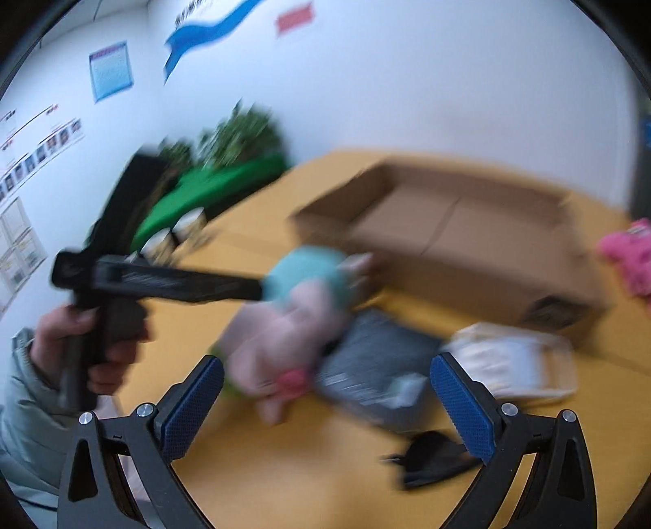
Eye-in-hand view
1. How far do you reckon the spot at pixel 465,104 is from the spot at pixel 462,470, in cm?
I'd say 107.7 centimetres.
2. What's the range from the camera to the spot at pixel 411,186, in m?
Around 0.535 metres.
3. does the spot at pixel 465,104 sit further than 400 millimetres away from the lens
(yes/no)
yes
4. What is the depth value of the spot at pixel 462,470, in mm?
Close to 133 millimetres.
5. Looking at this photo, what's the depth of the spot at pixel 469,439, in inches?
2.5 inches from the camera.
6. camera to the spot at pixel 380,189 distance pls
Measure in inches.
20.5 inches, roughly.
